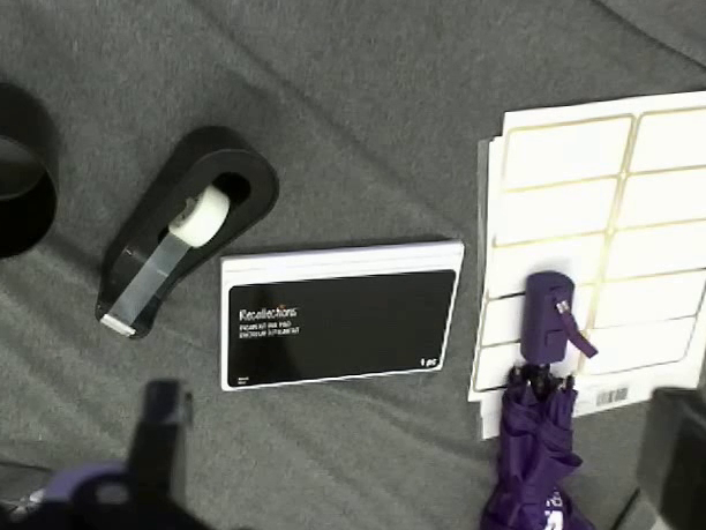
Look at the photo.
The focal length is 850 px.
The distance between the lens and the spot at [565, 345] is 76.8 cm.
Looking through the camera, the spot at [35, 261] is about 60.2 cm away.
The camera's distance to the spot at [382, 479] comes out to 82.1 cm.
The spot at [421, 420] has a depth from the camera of 79.2 cm.
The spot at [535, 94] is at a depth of 64.9 cm.
